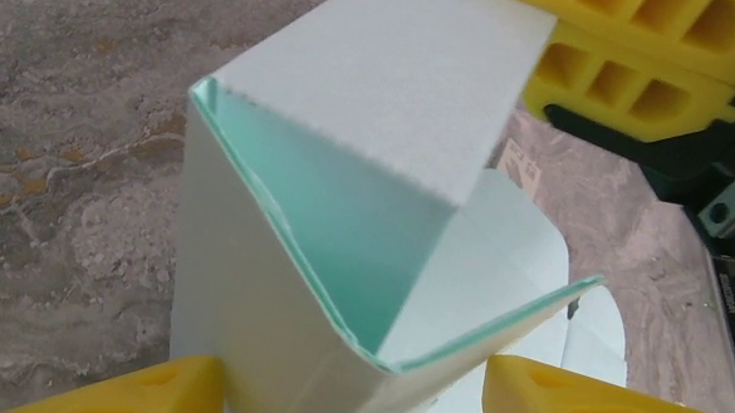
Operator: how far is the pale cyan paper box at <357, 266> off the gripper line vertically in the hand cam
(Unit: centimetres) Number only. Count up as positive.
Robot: 3.4
